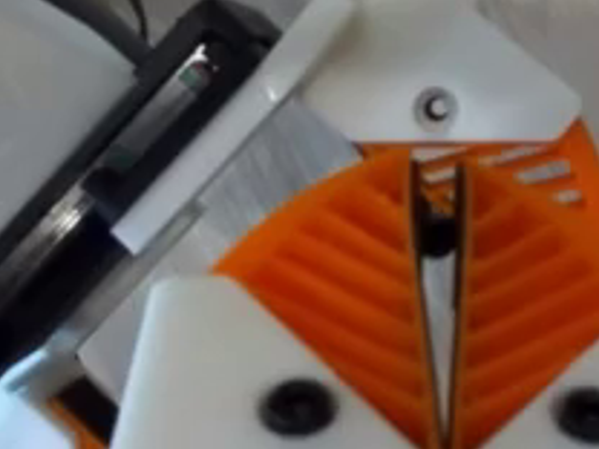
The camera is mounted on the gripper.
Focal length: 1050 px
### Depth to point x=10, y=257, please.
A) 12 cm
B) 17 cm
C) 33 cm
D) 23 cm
D)

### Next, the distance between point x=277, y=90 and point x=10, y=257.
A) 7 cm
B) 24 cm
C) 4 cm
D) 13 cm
A)

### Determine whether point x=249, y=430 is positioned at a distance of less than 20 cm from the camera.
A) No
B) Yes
B)

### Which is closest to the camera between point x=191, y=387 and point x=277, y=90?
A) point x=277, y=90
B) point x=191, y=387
B)

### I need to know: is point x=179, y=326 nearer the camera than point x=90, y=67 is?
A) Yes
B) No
A)

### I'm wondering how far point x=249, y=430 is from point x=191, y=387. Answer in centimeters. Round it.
1 cm

